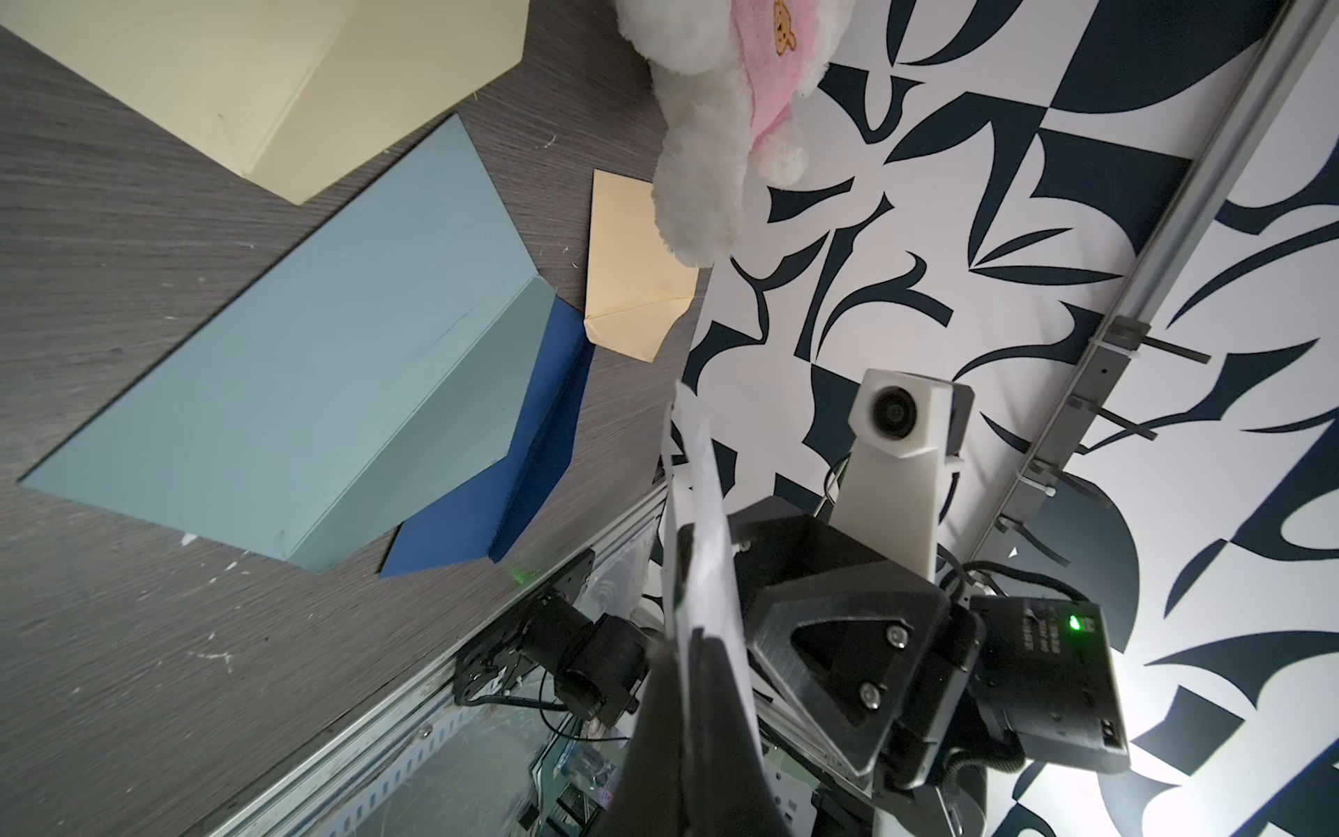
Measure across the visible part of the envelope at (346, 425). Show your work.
Actual size ≈ 16.0 cm
Edge pixels: (238, 297), (417, 510)
Apparent size = √((417 - 238)² + (510 - 297)²) = 278 px
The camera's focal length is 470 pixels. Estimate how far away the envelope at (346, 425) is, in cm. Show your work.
Distance = focal length × actual size / apparent size = 470 × 16.0 / 278 = 27.1 cm
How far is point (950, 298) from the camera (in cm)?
56.9
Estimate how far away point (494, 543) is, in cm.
41.8
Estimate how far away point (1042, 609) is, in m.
0.21
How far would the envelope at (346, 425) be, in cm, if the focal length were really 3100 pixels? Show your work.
Distance = focal length × actual size / apparent size = 3100 × 16.0 / 278 = 178.4 cm
